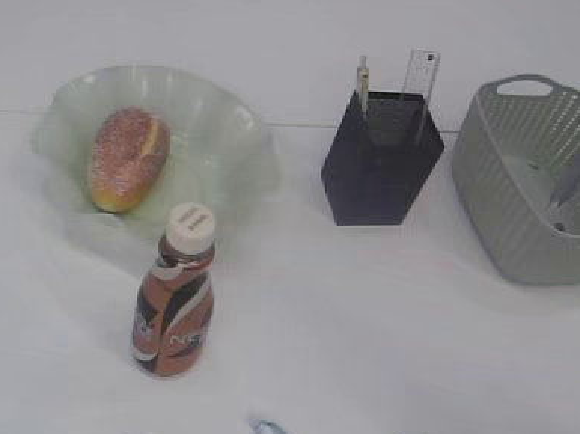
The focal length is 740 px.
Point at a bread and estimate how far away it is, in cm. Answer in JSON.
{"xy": [131, 148], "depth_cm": 64.5}
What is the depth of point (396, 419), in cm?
61.5
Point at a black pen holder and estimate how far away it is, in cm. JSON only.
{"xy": [386, 149], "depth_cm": 64.4}
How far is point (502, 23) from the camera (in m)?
0.992
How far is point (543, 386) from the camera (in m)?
0.667
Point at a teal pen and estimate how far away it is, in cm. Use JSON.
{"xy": [268, 431], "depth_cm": 57.7}
